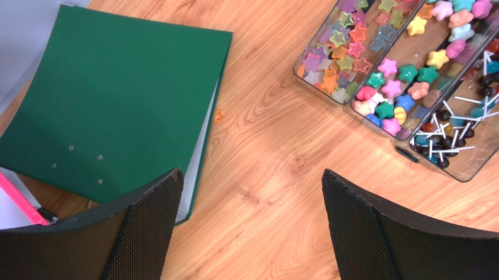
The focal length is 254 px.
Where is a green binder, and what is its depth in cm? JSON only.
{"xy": [111, 99], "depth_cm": 37.4}
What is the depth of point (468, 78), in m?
0.32
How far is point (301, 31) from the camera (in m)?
0.36
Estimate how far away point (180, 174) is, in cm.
14.4
